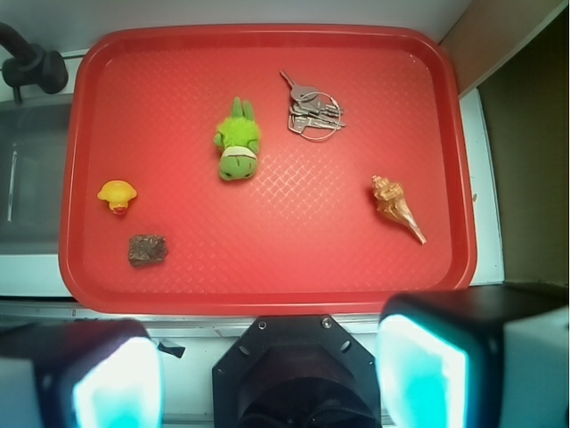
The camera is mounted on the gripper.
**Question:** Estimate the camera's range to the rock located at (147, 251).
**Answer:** About 26.1 cm

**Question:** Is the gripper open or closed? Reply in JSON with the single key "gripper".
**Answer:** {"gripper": "open"}

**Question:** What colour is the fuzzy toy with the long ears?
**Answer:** The fuzzy toy is green.

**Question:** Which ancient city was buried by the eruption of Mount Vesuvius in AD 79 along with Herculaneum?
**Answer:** Pompeii was buried by that eruption along with Herculaneum.

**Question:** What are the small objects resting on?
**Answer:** They are resting on a red tray with raised, rounded edges.

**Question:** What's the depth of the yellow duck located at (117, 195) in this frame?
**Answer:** About 26.8 cm

